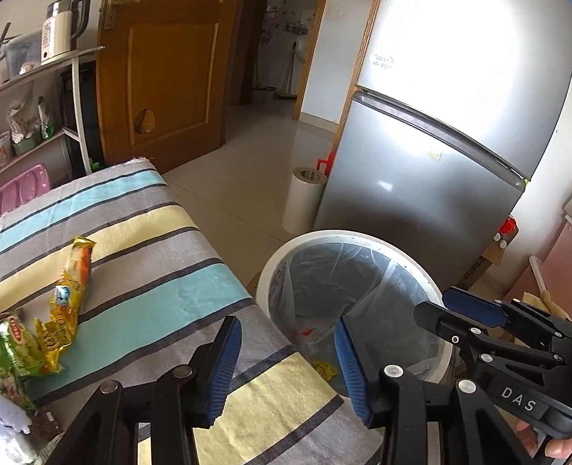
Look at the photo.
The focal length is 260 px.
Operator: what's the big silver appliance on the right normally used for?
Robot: keeping food cold
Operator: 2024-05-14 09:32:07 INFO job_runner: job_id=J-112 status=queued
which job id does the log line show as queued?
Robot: J-112
Operator: Please compare the tall silver two-door refrigerator at (439, 130) and the striped cloth at (147, 255) and say which is nearer to the camera. Answer in a sentence.
Robot: Checking the tall silver two-door refrigerator at (439, 130) against the striped cloth at (147, 255), the one with less depth is the striped cloth.
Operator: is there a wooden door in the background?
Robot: yes, there is
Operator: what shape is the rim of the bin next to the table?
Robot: The bin's rim is round.
Operator: I need the actual distance from the striped cloth at (147, 255) to the tall silver two-door refrigerator at (439, 130), not the on-screen one. In centimetres, please. No need to be exact. Answer in a sentence.
Robot: The actual distance between the striped cloth at (147, 255) and the tall silver two-door refrigerator at (439, 130) is close to 59 cm.
